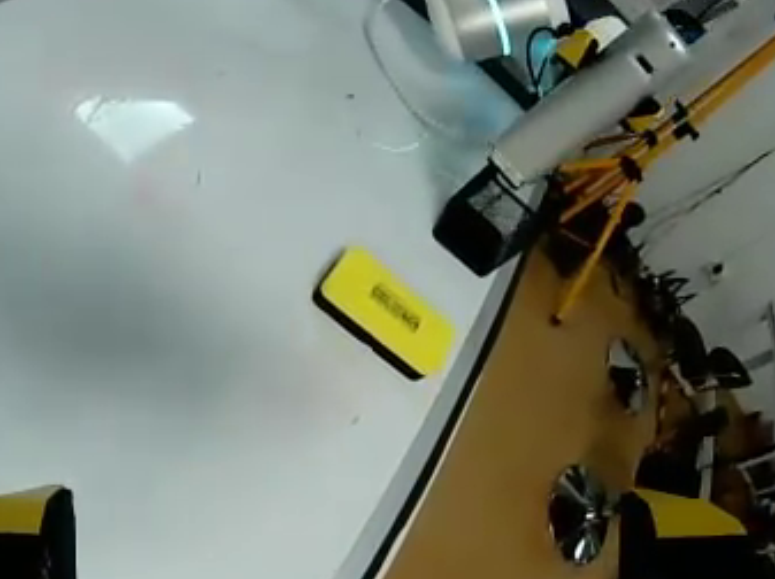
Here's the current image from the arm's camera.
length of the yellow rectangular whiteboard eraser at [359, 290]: 111mm
